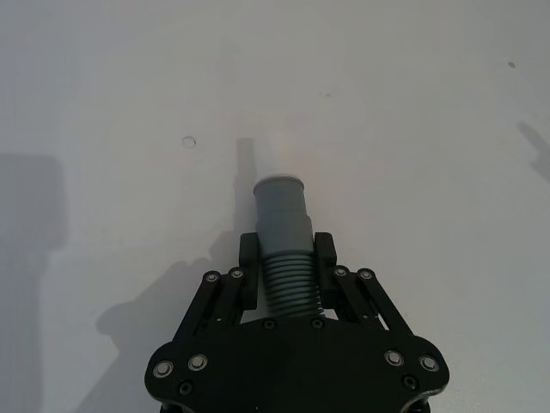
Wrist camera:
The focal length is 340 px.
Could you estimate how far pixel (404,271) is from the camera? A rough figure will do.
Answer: Relative to the camera, pixel (404,271) sits at a depth of 0.19 m.
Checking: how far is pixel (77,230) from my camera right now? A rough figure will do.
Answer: Pixel (77,230) sits 0.16 m from the camera.
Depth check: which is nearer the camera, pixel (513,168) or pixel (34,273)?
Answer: Between pixel (513,168) and pixel (34,273), the one more in the foreground is pixel (34,273).
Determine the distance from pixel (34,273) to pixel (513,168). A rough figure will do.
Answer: The segment joining pixel (34,273) and pixel (513,168) has a length of 0.29 m.
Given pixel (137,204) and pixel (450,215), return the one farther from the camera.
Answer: Depth comparison of pixel (137,204) and pixel (450,215): the farther is pixel (450,215).
